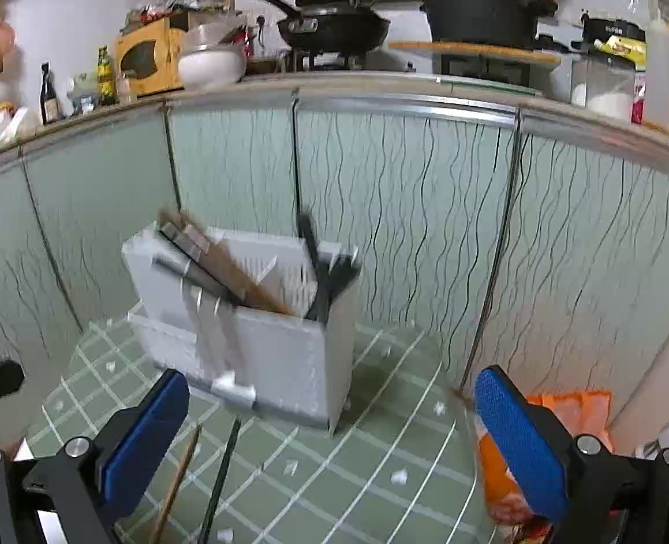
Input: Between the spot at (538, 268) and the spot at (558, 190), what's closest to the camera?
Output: The spot at (558, 190)
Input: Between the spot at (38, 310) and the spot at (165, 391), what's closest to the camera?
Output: The spot at (165, 391)
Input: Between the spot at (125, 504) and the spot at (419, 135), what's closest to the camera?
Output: The spot at (125, 504)
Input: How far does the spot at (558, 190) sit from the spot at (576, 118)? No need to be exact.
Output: Around 13 centimeters
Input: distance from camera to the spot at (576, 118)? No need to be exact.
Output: Around 44 centimeters
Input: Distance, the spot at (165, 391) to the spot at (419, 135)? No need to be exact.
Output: Around 62 centimeters
